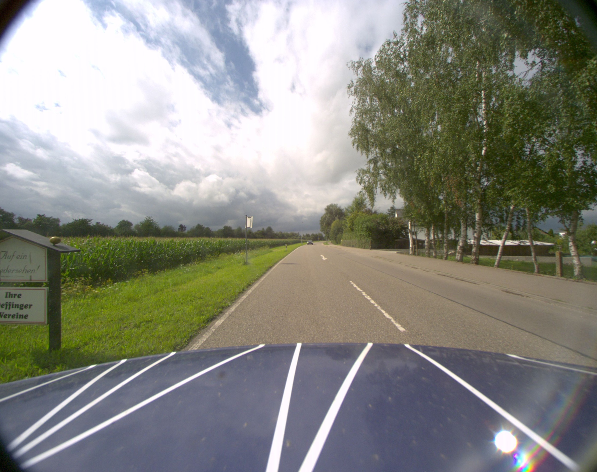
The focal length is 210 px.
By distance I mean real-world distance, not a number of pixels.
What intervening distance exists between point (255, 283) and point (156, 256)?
24.5 ft

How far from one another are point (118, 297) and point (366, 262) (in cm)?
1205

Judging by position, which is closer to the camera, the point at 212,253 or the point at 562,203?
the point at 562,203

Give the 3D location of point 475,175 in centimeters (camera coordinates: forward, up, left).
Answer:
(975, 293, -816)

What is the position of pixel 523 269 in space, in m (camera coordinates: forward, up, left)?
(14.10, -2.08, -15.05)

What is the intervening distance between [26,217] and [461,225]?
126387 millimetres

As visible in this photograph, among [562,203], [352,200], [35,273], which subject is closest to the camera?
[35,273]

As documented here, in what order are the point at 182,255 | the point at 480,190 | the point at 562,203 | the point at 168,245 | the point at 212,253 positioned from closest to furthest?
the point at 562,203, the point at 480,190, the point at 168,245, the point at 182,255, the point at 212,253

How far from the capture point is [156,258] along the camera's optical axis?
11.9m

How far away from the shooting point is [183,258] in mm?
14914

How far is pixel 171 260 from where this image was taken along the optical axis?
13217mm

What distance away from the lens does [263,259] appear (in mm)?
17042

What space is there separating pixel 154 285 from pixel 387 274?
30.5 feet

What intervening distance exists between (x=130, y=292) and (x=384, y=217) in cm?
2555

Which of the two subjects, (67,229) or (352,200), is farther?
(67,229)

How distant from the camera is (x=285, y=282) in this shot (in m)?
7.84

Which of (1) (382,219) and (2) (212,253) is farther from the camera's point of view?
(1) (382,219)

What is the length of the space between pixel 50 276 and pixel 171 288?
496 cm

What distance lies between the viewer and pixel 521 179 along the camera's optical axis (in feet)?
21.6

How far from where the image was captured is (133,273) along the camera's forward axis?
10347 mm

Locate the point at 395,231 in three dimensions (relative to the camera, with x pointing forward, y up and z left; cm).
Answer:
(2423, 81, -1103)

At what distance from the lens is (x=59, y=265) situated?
2.72 metres

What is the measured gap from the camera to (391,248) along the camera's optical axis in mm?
25254
